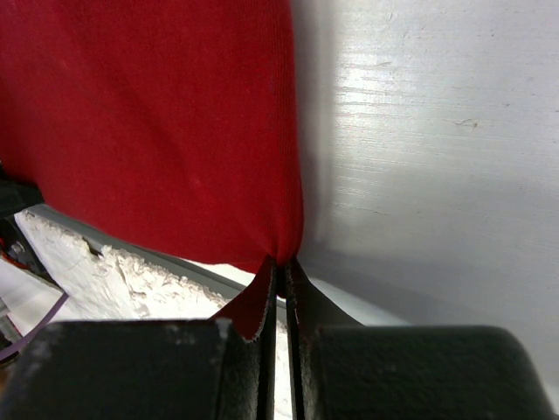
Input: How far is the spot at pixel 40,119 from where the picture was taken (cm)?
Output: 19.2 centimeters
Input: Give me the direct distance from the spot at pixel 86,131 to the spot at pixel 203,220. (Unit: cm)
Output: 8.0 centimeters
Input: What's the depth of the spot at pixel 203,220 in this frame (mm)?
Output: 155 millimeters
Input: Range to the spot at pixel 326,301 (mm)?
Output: 94 millimeters
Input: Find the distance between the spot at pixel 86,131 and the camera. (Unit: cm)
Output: 17.3 centimeters
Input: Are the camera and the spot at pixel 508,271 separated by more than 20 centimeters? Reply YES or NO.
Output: NO
